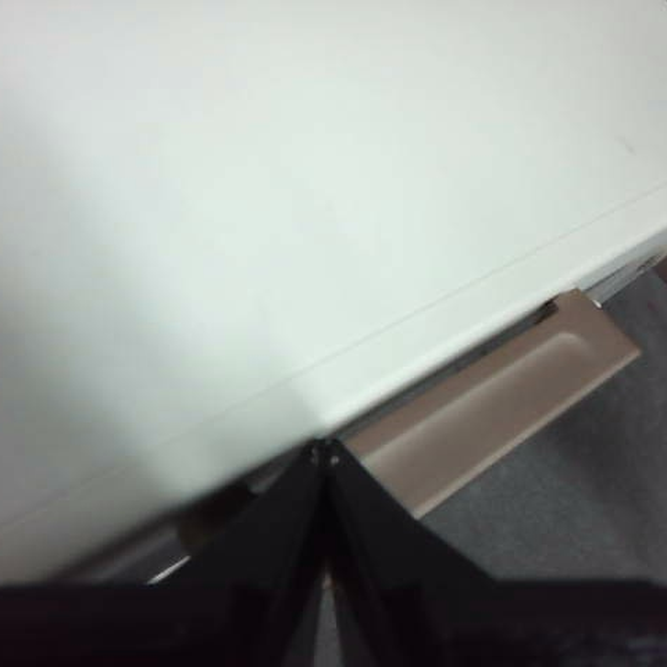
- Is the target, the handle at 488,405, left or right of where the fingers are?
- The side of the gripper that the handle at 488,405 is on is the right.
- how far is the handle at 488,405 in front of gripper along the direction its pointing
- Ignoring sideways offset, the handle at 488,405 is ahead of the fingertips along the gripper's pointing direction by 1.5 inches.
